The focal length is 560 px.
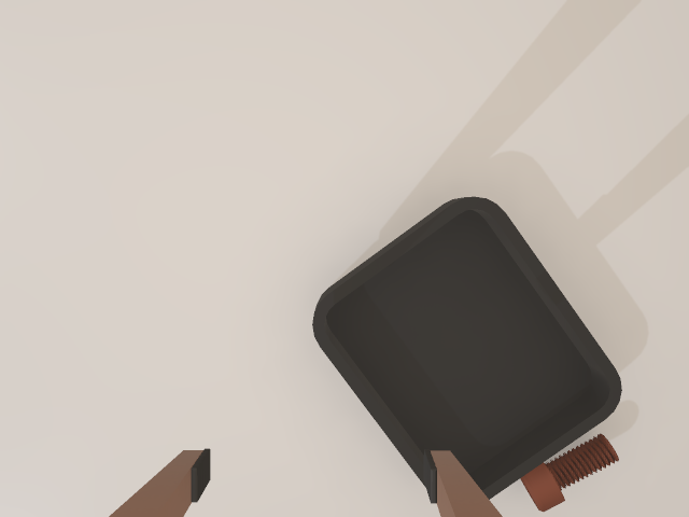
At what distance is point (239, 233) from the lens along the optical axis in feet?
0.732

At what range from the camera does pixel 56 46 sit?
21.6 cm

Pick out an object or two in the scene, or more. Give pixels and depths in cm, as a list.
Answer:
- bolt (567, 471): 21.9 cm
- tray (466, 347): 22.4 cm

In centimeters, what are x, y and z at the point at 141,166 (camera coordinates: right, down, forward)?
(-7.9, -3.6, 22.1)

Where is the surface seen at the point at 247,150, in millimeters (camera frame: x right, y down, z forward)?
(-38, -42, 220)

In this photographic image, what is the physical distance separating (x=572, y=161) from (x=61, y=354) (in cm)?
21.7

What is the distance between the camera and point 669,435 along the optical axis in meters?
0.231

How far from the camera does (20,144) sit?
0.722 ft

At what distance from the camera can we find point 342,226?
0.731 feet

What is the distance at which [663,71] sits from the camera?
0.712ft

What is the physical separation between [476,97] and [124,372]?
17.7 centimetres

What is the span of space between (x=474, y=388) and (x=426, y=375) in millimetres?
20

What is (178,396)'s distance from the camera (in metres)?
0.229

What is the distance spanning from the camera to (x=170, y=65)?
0.712 feet

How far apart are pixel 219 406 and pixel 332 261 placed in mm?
75
